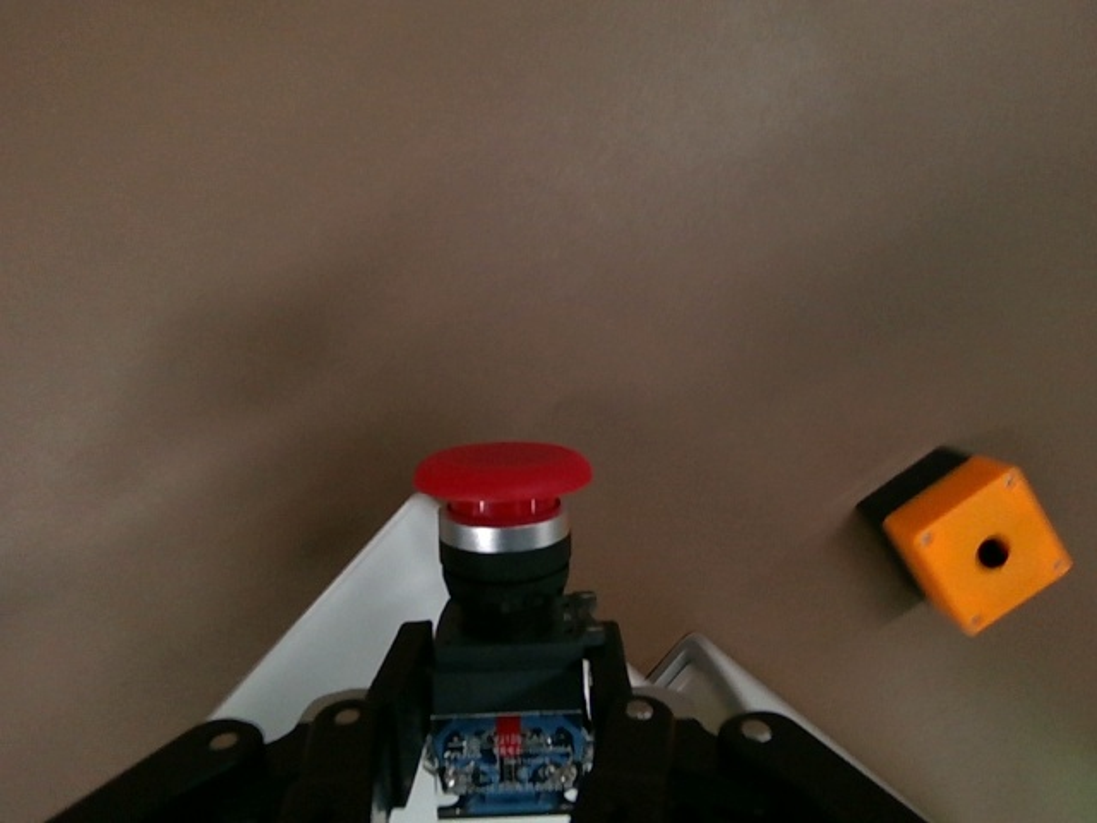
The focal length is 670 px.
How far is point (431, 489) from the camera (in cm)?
14.1
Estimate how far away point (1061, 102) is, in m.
0.404
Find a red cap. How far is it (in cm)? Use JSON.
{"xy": [492, 484], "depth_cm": 13.7}
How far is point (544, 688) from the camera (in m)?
0.140
